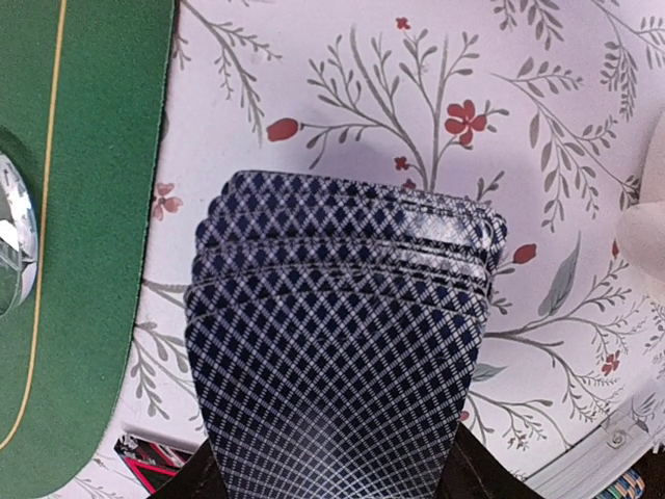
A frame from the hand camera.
Q: how much behind pixel 73,26 is pixel 72,316
A: 2.2 centimetres behind.
Q: Farther one, pixel 468,191 or pixel 356,369?
A: My answer is pixel 468,191.
Q: What depth would a depth sensor at the camera report for pixel 78,207?
A: Close to 8.3 centimetres.
Q: From where this photo was taken, how far away is pixel 324,96?
A: Pixel 324,96 sits about 8.6 centimetres away.
Q: How much distance separates the camera from pixel 37,191?
A: Approximately 7.9 centimetres.
